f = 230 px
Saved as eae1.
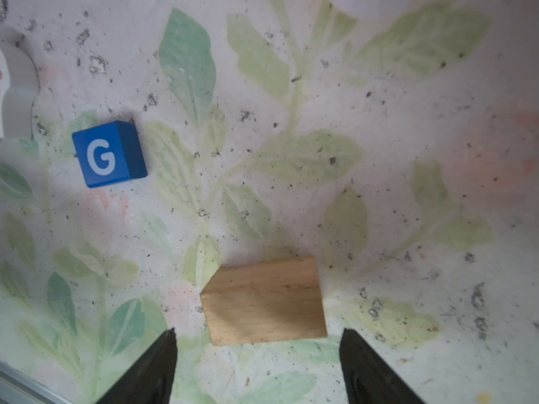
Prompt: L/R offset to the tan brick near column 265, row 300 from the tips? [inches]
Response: I'd say 0.2 inches right.

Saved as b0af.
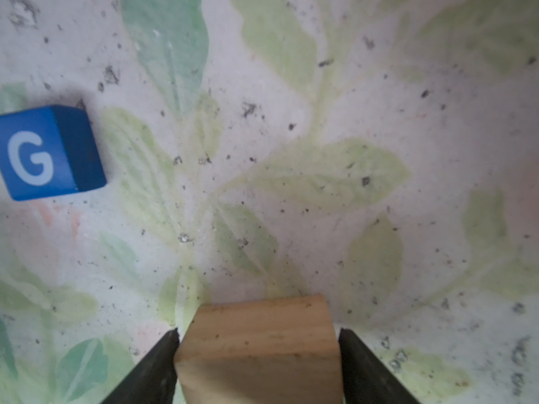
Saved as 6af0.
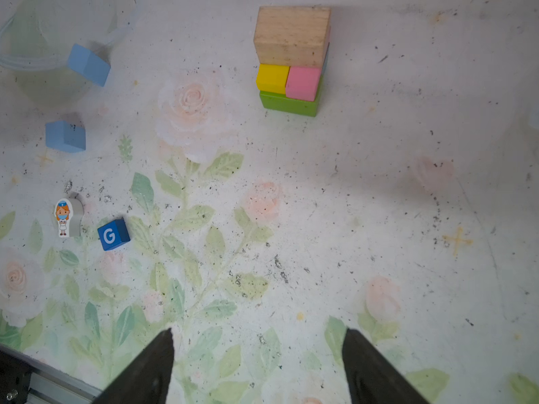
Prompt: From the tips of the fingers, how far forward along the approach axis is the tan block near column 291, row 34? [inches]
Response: That'd be 6.5 inches.

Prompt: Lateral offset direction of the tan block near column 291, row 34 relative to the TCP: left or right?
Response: Right, no doubt.

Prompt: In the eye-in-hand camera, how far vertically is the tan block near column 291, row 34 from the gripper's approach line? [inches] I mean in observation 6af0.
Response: It's 5.0 inches up.

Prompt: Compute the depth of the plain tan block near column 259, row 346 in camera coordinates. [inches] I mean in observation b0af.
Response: It's 3.2 inches away.

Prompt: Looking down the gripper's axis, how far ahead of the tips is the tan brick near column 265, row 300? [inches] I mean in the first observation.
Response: About 0.7 inches along the axis.

